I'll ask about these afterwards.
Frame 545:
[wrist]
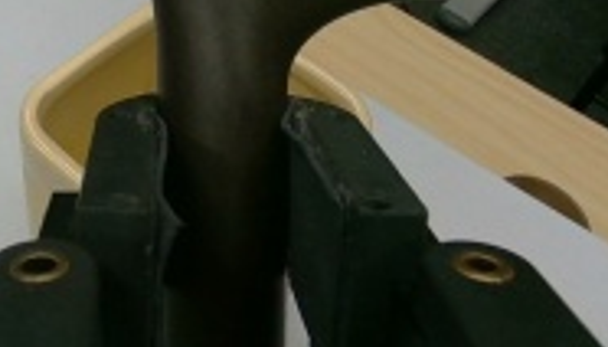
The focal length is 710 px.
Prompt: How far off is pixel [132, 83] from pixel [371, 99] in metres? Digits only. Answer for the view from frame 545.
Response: 0.169

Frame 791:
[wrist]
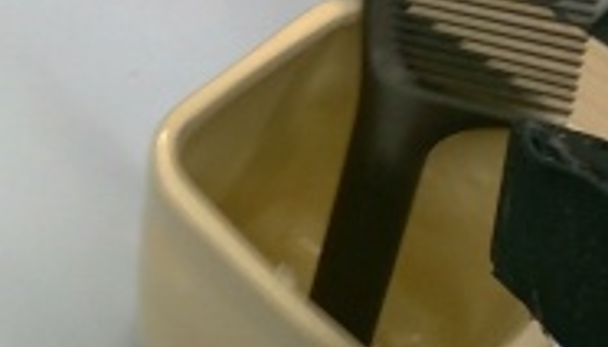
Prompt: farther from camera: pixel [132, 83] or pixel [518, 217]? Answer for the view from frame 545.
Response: pixel [518, 217]

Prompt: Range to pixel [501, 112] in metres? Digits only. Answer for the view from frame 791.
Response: 0.164

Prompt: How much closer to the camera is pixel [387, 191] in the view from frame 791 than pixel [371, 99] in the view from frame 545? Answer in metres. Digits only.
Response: 0.200

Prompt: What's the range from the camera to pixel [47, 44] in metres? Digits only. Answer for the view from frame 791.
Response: 0.287

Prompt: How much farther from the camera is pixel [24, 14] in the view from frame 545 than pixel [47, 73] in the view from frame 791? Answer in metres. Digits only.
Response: 0.070

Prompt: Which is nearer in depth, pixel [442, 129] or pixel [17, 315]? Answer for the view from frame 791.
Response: pixel [442, 129]

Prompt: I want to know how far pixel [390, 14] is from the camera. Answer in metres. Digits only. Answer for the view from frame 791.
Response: 0.161

